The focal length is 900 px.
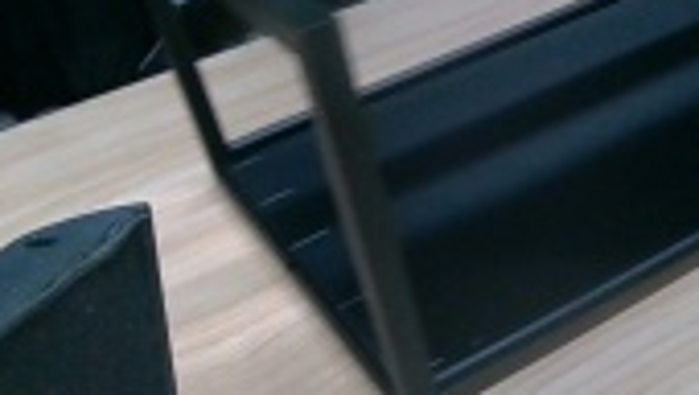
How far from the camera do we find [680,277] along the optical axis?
0.978ft

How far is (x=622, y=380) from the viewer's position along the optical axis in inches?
10.50

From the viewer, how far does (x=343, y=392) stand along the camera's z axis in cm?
29.1

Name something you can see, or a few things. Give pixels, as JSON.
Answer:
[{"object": "rack", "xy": [627, 137]}]

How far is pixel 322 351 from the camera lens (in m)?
0.309

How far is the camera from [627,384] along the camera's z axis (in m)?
0.265

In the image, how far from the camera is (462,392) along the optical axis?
0.890ft

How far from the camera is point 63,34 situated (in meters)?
2.112
